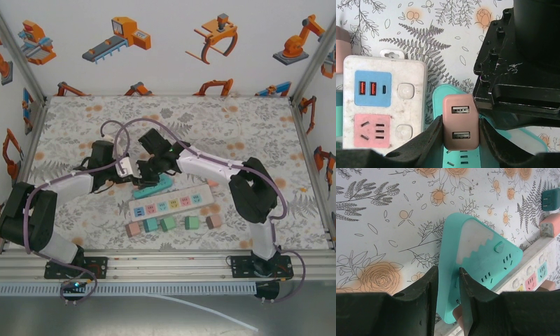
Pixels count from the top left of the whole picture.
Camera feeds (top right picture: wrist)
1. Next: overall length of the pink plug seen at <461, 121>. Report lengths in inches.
About 1.6 in.
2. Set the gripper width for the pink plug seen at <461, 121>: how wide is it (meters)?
About 0.025 m.
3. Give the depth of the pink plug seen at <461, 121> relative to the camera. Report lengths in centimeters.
About 12.8 cm.
